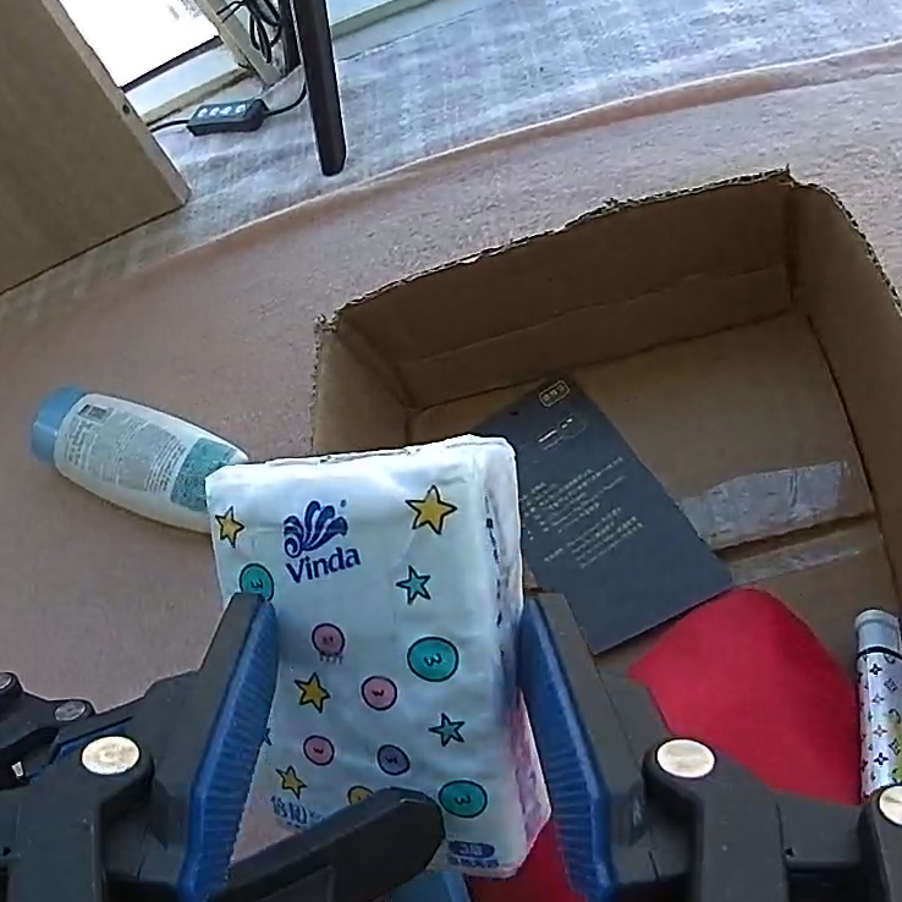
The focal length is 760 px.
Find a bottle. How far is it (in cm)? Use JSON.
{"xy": [136, 456], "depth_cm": 31.9}
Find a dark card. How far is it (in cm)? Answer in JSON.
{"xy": [605, 539], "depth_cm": 22.9}
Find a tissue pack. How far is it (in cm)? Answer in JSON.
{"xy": [388, 561], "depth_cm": 11.3}
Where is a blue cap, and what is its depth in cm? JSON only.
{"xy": [61, 401], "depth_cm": 36.4}
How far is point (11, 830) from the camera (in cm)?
6.8
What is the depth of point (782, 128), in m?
0.282
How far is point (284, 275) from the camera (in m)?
0.375
